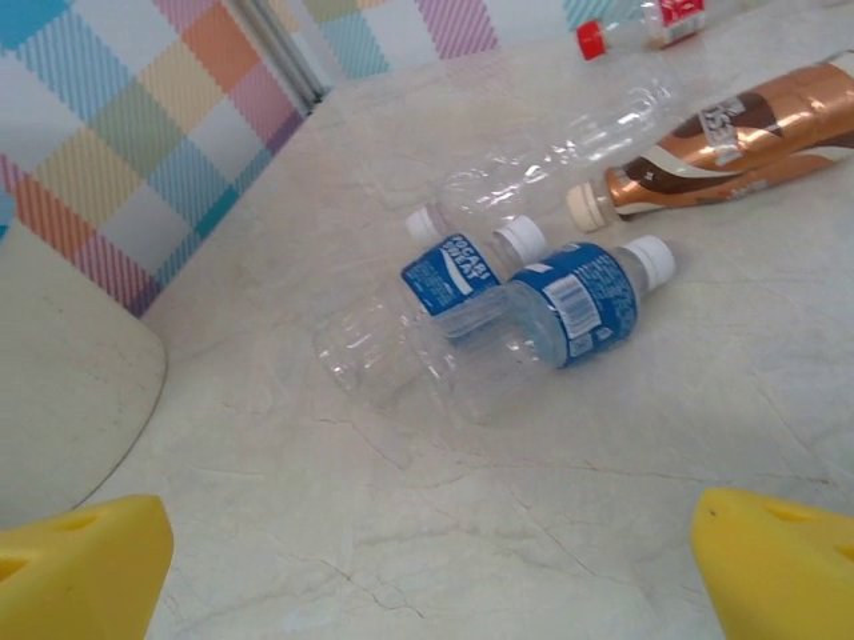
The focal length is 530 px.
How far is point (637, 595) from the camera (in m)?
0.23
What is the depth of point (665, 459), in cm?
25.5
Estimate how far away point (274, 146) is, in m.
0.81
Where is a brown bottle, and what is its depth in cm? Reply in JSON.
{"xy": [783, 130], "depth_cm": 27.7}
